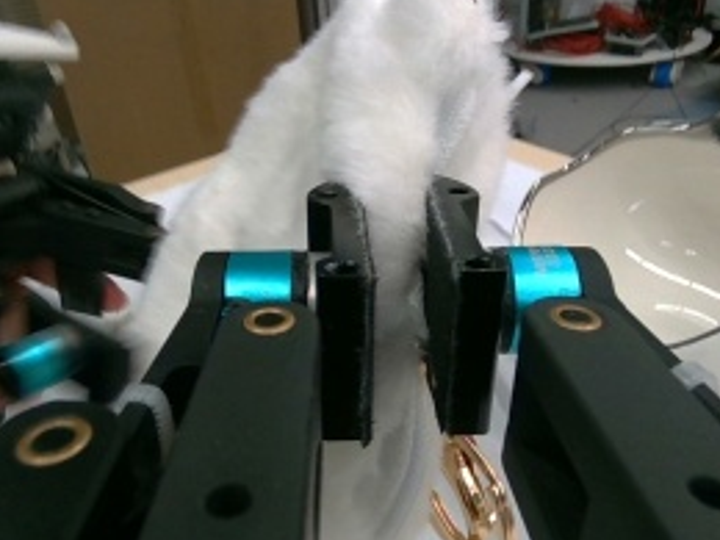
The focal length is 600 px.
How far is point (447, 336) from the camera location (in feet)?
0.31

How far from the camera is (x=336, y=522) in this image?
0.13m

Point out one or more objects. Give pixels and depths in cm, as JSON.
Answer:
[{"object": "fur", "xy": [364, 112], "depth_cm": 11.8}]

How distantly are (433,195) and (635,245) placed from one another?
205 mm

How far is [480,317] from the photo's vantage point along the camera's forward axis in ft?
0.29

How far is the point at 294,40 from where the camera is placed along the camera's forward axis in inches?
74.24

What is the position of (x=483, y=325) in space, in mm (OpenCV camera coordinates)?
(18, 8, 89)

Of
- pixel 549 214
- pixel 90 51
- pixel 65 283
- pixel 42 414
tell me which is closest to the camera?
pixel 42 414

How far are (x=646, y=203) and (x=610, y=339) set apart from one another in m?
0.24

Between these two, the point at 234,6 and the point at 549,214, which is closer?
the point at 549,214

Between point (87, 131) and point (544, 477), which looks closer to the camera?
point (544, 477)

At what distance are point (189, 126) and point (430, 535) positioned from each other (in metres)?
1.78

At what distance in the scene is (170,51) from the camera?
5.592 feet

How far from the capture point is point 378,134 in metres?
0.12

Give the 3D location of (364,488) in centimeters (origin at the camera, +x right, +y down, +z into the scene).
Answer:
(0.1, 4.5, 12.4)

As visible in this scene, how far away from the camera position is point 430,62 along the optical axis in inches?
4.87

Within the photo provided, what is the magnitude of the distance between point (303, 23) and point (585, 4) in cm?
163.6

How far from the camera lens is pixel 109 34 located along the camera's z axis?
1.60m
